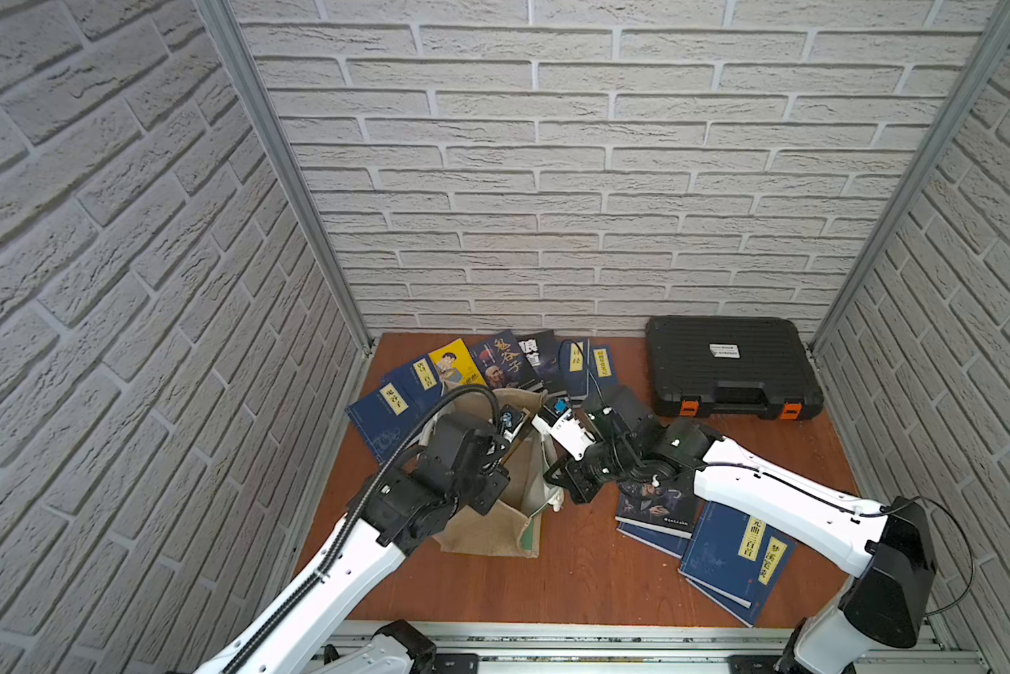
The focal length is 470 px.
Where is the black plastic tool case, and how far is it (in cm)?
(720, 365), 110.1 cm
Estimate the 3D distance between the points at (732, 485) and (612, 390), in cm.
17.8
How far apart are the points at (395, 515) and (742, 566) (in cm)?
64.6
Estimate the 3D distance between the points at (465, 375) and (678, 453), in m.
0.69
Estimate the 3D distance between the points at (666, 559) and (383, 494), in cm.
58.7
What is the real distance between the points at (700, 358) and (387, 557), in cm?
83.9
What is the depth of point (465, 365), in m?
1.15
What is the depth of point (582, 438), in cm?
67.5
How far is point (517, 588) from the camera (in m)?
0.85
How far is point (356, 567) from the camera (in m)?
0.44
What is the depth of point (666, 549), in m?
0.89
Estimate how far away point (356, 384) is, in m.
1.19
